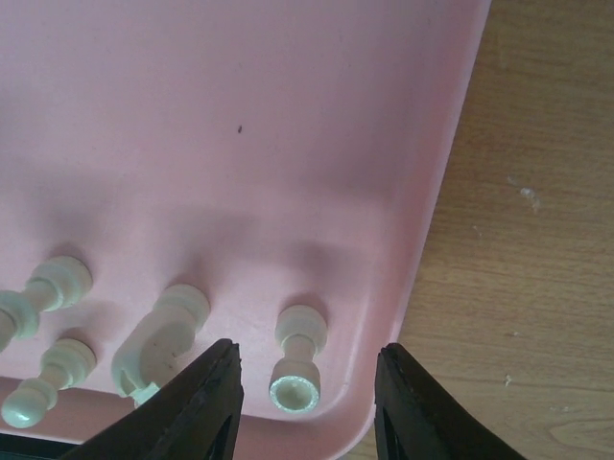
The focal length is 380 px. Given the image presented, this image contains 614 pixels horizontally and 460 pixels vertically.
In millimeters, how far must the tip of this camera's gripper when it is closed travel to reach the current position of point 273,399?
14

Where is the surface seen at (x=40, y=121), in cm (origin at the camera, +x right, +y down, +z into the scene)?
(-7.6, -3.1, 10.5)

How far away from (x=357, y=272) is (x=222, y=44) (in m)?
0.074

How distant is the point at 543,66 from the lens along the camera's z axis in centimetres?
9.7

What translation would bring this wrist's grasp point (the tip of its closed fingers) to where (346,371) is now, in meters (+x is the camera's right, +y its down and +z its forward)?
(0.012, 0.015, 0.033)

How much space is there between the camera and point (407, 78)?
97 mm

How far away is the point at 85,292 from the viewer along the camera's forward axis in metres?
0.120

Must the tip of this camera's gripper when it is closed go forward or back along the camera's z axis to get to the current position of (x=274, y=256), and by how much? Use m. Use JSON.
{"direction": "forward", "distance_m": 0.020}

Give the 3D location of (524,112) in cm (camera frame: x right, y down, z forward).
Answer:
(5.9, -3.2, 10.1)

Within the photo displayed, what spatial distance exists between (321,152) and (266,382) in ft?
0.269

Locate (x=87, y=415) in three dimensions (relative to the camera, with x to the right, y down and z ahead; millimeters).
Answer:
(-78, 66, 132)

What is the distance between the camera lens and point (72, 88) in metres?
0.102

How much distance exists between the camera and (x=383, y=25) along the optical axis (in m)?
0.093

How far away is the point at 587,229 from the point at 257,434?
12.8 centimetres

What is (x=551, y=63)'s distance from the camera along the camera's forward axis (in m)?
0.096

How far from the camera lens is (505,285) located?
0.387 ft

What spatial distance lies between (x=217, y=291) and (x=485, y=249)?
0.085 meters

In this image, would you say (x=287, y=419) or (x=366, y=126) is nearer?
(x=366, y=126)

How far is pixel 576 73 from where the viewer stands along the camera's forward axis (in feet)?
0.318

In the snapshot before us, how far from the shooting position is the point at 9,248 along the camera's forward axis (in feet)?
0.390

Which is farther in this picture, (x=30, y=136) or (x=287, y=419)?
(x=287, y=419)

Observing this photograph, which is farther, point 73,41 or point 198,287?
point 198,287

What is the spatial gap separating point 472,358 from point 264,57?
0.116 m

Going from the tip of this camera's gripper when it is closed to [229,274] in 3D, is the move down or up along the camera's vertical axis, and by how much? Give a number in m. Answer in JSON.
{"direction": "up", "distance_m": 0.020}

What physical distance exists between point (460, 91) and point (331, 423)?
0.114m
